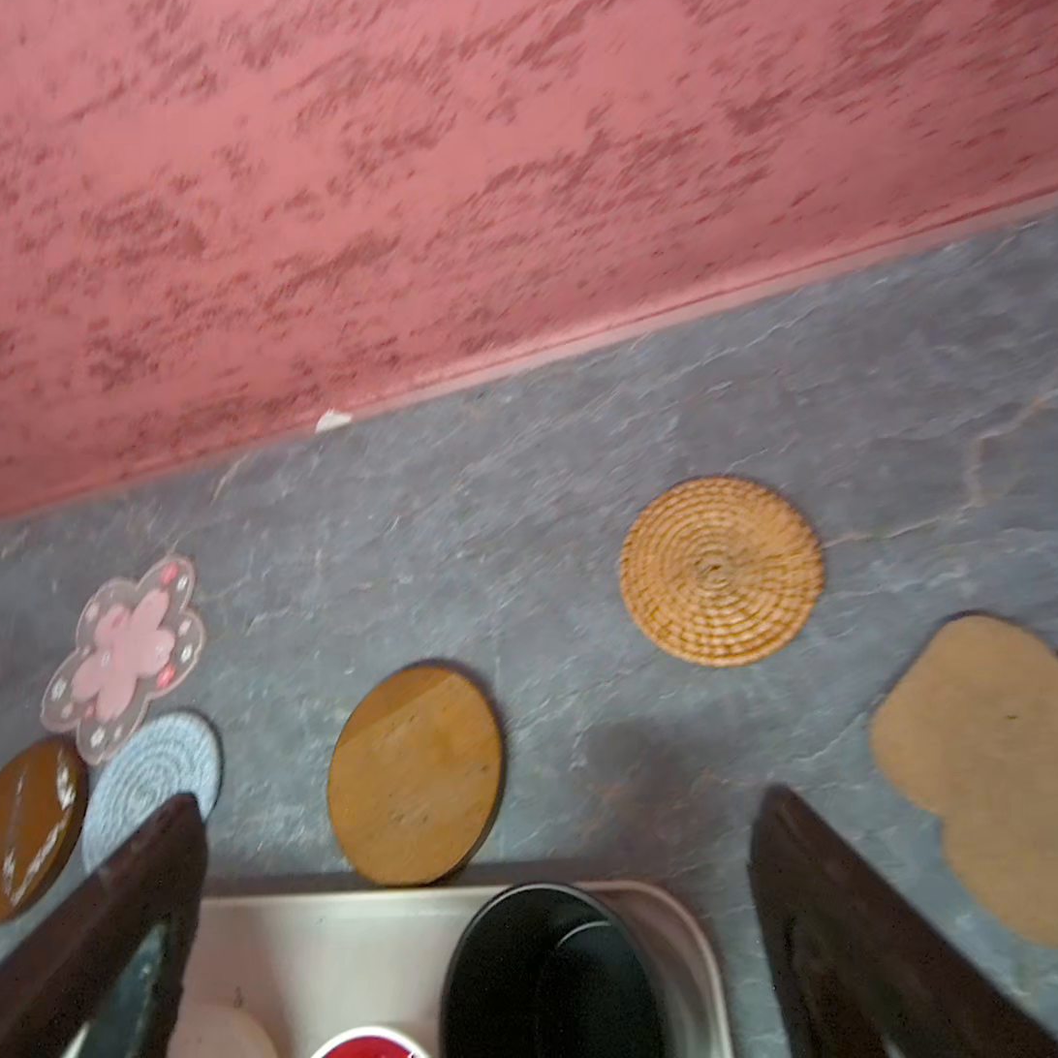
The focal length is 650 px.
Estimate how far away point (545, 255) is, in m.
0.479
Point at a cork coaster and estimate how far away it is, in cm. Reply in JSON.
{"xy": [413, 785], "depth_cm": 37.1}
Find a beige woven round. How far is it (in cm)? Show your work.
Location: (723, 555)
Opposite edges: (677, 656), (762, 486)
Apparent span = √((762 − 677)² + (656 − 486)²) = 190 px
Physical span ≈ 10.7 cm
Depth = focal length × physical span ÷ apparent span = 650 × 10.7 ÷ 190 = 36.6 cm
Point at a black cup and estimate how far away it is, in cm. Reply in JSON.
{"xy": [548, 991], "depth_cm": 29.2}
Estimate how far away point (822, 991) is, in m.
0.080
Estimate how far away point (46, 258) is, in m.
0.484
